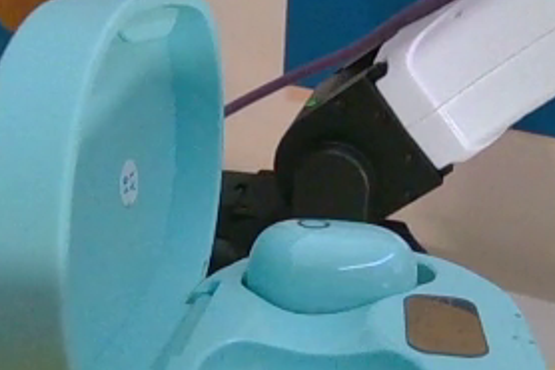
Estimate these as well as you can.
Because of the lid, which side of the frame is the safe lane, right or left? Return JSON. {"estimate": "right"}
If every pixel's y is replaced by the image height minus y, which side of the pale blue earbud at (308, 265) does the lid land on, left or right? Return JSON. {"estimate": "left"}
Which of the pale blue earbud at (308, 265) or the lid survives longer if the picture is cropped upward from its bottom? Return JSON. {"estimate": "the lid"}
